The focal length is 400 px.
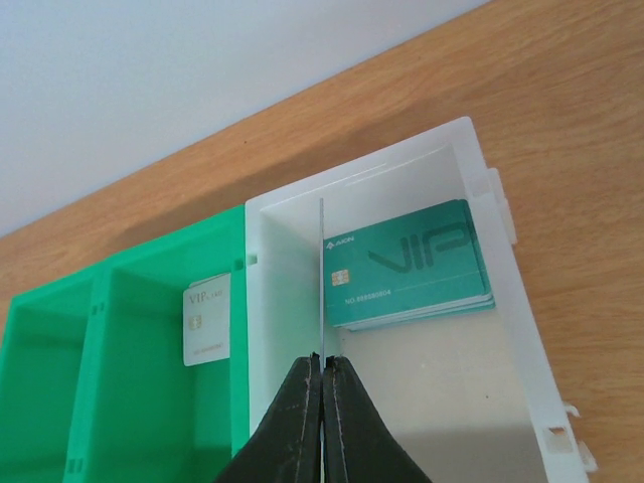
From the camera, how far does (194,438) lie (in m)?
0.274

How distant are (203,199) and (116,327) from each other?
5.71 inches

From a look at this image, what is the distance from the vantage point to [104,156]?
0.411 meters

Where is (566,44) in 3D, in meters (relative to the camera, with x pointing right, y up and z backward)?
(0.149, 0.117, -0.237)

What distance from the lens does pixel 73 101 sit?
339 mm

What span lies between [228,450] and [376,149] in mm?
227

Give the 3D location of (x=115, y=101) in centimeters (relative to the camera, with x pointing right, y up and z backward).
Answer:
(-17.8, 12.0, -34.2)

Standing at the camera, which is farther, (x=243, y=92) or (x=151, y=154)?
(x=151, y=154)

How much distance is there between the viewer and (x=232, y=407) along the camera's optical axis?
17.8 centimetres

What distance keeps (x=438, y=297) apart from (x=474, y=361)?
40 mm

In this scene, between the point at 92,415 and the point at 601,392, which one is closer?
the point at 601,392

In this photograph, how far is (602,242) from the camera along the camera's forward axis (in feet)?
0.641

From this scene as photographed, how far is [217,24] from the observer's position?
28.2cm

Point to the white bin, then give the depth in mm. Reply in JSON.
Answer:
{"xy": [522, 332], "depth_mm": 131}

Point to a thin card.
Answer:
(322, 282)

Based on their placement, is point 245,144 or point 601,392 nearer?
point 601,392

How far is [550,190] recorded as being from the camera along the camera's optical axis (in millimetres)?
215

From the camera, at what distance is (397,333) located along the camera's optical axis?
0.748ft

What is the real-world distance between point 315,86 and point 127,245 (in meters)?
0.241
